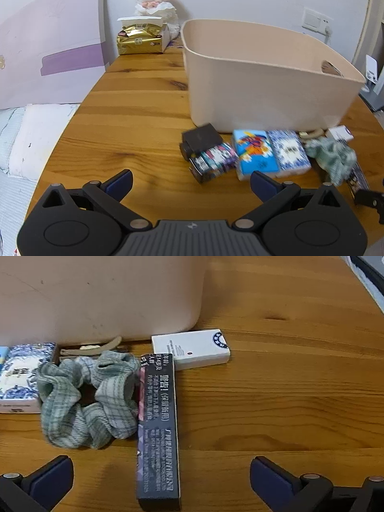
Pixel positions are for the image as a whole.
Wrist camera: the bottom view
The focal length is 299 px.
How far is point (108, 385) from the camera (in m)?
0.177
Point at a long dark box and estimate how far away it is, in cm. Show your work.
Location: (158, 430)
Edges: (138, 433), (176, 431)
Span in pixels = sqrt((176 - 138)^2 + (433 - 431)^2) = 38 px
True span ≈ 2.3 cm
Depth = focal length * true span / span in pixels = 299 * 2.3 / 38 = 18.1 cm
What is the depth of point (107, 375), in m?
0.191
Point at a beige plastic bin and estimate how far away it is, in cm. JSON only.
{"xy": [72, 282], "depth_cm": 19.5}
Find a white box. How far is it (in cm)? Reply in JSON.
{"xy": [192, 350], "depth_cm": 23.5}
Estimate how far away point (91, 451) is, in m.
0.197
